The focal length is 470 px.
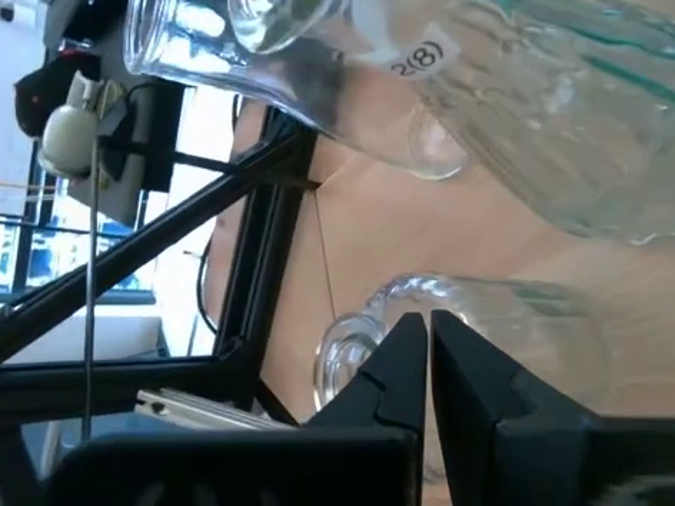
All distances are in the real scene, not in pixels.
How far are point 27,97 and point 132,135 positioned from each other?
41.8 centimetres

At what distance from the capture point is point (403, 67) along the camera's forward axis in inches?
3.46

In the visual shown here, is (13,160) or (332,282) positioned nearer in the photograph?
(332,282)

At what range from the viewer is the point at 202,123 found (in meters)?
0.664

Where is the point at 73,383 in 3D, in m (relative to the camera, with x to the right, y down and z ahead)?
(-0.202, 0.101, 0.375)

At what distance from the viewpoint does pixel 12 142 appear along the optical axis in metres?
2.447

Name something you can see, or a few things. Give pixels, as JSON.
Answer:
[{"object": "clear vase", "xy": [365, 330]}]

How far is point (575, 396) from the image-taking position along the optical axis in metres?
0.162

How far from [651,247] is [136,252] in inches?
13.32

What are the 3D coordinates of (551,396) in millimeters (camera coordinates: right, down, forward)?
(31, 21, 64)

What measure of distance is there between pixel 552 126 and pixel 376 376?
0.073 metres

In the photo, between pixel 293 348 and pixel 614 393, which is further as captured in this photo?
pixel 293 348

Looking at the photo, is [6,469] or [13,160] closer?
[6,469]

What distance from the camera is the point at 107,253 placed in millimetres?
365

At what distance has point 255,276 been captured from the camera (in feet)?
1.475

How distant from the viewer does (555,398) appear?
63mm

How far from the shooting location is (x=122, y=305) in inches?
130.23

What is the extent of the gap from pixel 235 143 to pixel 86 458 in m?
0.557
